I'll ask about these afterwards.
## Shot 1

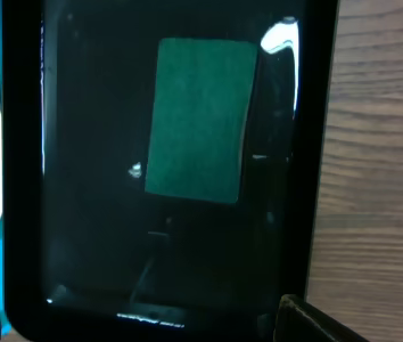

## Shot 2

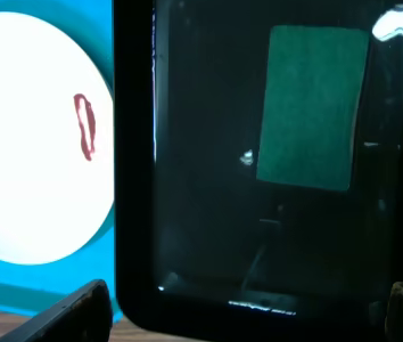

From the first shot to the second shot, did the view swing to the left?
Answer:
yes
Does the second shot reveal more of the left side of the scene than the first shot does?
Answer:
yes
